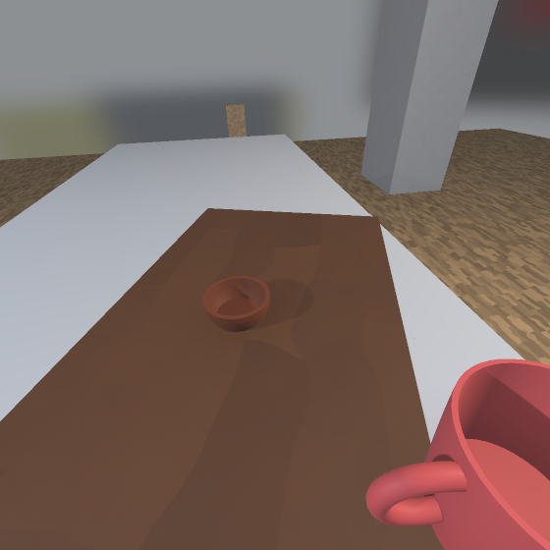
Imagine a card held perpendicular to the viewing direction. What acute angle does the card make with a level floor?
55 deg
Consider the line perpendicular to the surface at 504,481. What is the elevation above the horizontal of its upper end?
90 deg
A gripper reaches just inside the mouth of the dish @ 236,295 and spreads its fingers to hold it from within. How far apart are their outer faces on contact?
5.2 cm
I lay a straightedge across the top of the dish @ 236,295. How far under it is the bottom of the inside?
2.0 cm
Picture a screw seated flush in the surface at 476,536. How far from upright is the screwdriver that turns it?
86 deg
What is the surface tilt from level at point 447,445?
87 deg
